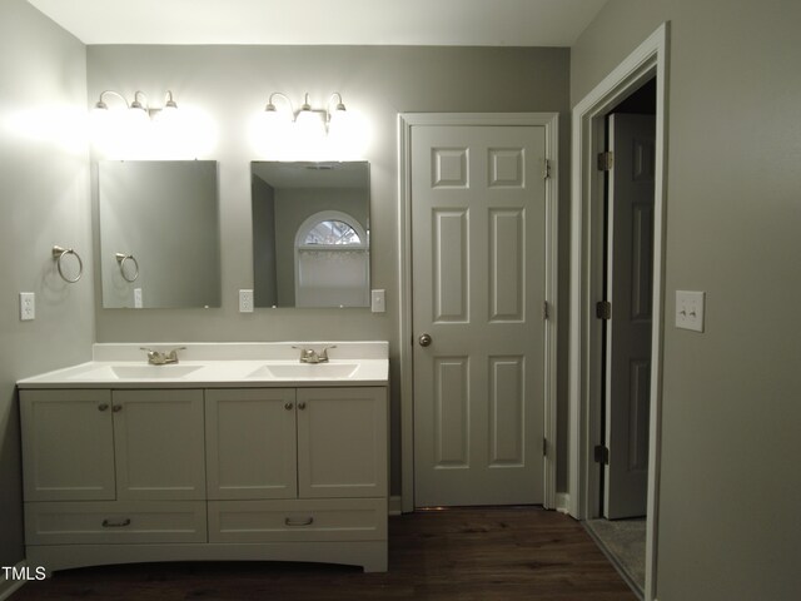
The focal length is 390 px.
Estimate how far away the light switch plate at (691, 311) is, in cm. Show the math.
Edge pixels: (690, 290), (690, 330)
True size ≈ 12.9 cm
Apparent size = 330 − 290 = 40 px
Depth = focal length × true size / apparent size = 390 × 12.9 / 40 = 125.8 cm
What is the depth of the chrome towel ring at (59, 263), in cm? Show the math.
Edge pixels: (58, 245), (71, 283)
True size ≈ 19.6 cm
Apparent size = √((71 − 58)² + (283 − 245)²) = 40 px
Depth = focal length × true size / apparent size = 390 × 19.6 / 40 = 191.1 cm
